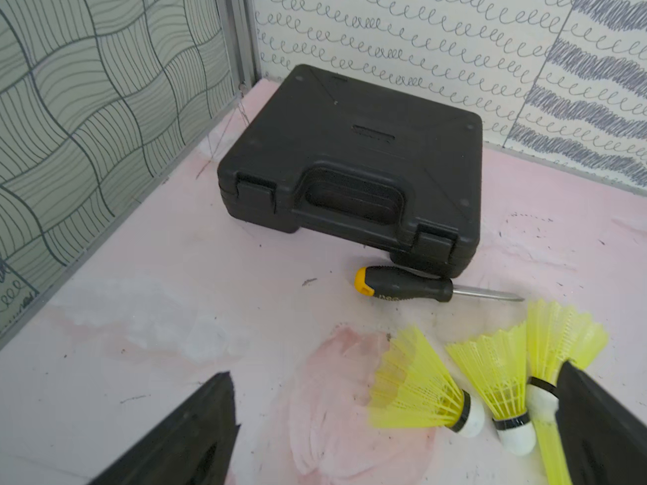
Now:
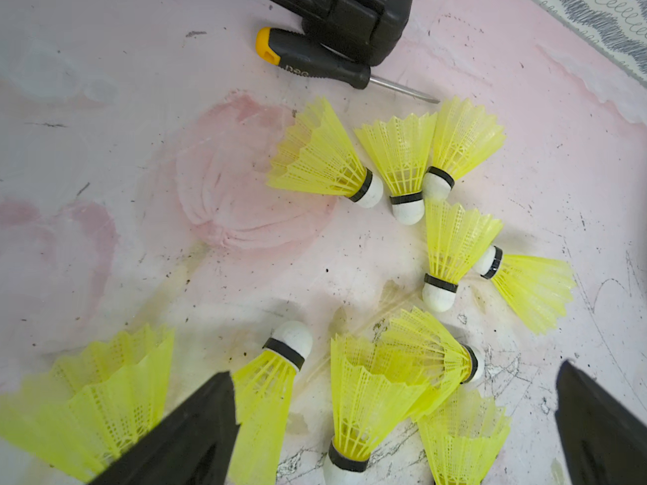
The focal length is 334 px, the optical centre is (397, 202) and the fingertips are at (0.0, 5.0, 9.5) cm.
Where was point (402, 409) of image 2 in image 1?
out of view
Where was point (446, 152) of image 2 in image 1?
[544, 359]
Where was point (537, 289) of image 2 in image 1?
out of view
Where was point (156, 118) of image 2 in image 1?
[277, 363]
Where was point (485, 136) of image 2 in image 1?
[584, 338]
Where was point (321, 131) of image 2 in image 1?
[416, 364]
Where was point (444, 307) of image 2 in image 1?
out of view
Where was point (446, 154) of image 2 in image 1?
[544, 361]
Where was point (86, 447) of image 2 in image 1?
out of view
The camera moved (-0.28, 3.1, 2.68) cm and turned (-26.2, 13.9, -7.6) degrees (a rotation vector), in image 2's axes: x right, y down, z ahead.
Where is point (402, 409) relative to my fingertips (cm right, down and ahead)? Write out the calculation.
In image 1: out of view, so can't triangulate
Depth by eye ~ 19.6 cm
Right of the camera ~ 0.3 cm
Down from the camera ~ 11.4 cm
Offset = (right, down, depth) - fingertips = (0.3, 11.4, 19.6) - (0.0, 5.0, 9.5) = (0.3, 6.4, 10.1) cm
Is that point where the fingertips would close? no
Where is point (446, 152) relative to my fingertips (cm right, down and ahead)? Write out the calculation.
In image 1: (544, 359)
Lens distortion: small, but non-square pixels can throw off triangulation
Depth by eye ~ 27.1 cm
Right of the camera ~ 4.0 cm
Down from the camera ~ -3.8 cm
Offset = (right, down, depth) - fingertips = (4.0, -3.8, 27.1) - (0.0, 5.0, 9.5) = (4.0, -8.8, 17.6) cm
Is that point where the fingertips would close? no
